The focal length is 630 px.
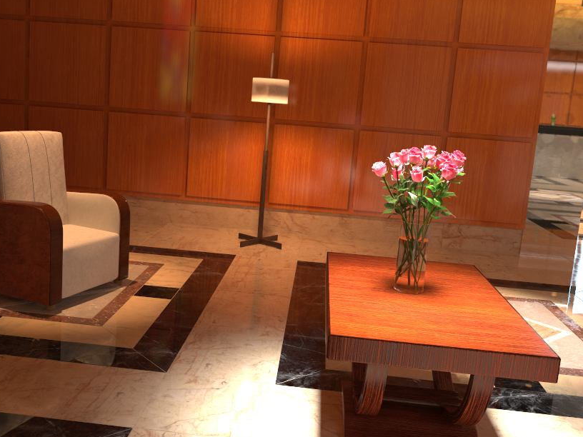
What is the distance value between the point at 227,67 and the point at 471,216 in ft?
8.76

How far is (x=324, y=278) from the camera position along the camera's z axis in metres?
4.69

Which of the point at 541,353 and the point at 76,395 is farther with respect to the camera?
the point at 76,395

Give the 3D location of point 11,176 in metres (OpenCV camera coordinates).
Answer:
(-1.65, -0.25, 3.66)

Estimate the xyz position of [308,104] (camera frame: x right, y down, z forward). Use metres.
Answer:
(0.16, -1.06, 5.88)

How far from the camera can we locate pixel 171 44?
584 centimetres

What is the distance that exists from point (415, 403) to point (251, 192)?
12.1ft

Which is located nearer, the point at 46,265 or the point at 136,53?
the point at 46,265

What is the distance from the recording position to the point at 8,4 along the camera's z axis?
230 inches

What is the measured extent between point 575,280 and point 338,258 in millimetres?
3027

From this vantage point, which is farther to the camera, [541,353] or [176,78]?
[176,78]

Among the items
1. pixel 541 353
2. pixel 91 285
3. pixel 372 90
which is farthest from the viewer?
pixel 372 90

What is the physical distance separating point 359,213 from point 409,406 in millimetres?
3496

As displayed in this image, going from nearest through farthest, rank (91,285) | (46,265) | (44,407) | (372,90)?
(44,407), (46,265), (91,285), (372,90)

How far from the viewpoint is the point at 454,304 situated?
248cm

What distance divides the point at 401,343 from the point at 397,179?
2.47 ft

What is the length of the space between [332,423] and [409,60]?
4.01 metres

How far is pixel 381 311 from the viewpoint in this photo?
232cm

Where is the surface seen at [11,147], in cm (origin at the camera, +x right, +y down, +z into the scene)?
(-165, -42, 366)

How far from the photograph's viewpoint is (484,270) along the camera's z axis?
5305 mm

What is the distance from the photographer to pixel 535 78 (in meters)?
5.73

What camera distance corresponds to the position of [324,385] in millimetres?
2909

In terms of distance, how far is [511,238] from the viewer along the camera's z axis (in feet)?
19.8
